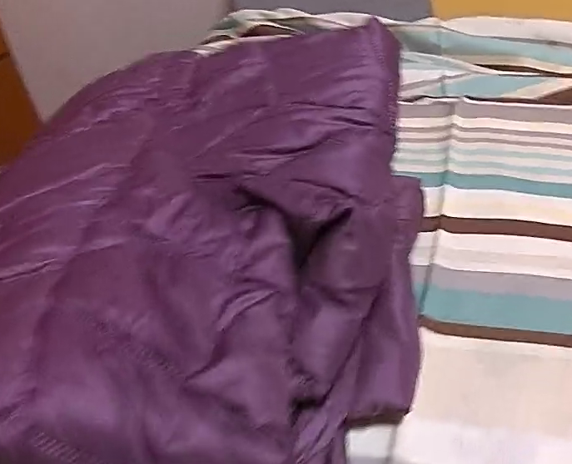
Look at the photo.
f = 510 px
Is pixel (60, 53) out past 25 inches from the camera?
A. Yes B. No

A.

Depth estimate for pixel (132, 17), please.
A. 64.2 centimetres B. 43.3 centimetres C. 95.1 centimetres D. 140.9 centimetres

D.

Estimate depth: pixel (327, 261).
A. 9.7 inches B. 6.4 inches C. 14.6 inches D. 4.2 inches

B.

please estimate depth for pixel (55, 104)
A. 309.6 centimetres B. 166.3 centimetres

B.

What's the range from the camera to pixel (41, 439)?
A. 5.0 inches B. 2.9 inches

A.

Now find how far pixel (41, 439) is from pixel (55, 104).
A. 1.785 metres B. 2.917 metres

A.

